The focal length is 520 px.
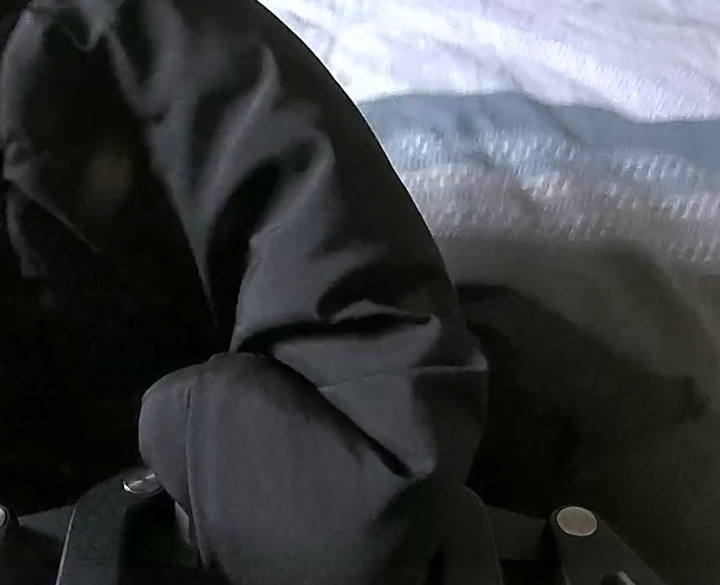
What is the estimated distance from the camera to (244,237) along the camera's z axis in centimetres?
10.3

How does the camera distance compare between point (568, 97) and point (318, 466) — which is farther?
point (568, 97)

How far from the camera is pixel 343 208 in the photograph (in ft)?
0.307

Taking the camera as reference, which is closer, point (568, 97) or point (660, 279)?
point (660, 279)

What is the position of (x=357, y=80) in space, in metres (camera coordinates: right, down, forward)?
(0.001, -0.132, 0.309)

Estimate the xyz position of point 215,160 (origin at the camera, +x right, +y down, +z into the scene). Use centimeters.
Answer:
(-2.9, -2.7, 10.0)

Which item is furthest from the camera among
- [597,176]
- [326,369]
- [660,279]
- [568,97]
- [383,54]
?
[383,54]

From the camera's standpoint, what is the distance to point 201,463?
74 mm

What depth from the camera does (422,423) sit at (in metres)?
0.077

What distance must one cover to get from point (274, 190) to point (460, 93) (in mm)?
224

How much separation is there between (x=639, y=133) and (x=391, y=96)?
0.487ft

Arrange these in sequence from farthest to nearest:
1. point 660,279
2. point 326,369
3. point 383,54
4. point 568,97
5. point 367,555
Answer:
1. point 383,54
2. point 568,97
3. point 660,279
4. point 326,369
5. point 367,555

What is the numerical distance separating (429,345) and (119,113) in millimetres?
85

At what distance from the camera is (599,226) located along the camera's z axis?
0.722 feet

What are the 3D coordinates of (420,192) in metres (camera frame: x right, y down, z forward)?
(0.029, -0.046, 0.242)

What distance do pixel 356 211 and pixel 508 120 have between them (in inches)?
8.15

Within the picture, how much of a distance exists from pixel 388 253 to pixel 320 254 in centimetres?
1.2

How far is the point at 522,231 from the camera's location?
22.2 cm

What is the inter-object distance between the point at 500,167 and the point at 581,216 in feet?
0.157

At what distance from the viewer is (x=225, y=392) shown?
79 millimetres

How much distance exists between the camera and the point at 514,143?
255 millimetres

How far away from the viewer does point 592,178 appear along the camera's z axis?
0.777ft

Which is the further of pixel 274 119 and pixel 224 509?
pixel 274 119
